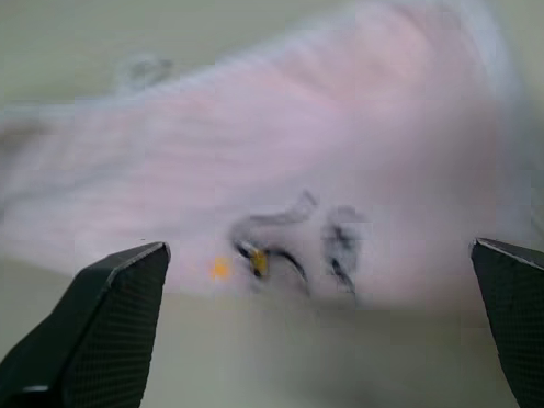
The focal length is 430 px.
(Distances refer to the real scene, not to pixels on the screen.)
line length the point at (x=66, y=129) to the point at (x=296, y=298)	233 mm.
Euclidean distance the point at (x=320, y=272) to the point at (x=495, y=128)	72 mm.
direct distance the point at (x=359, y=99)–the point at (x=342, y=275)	77 mm.
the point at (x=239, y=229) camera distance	172 mm.
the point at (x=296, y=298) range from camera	143 mm.
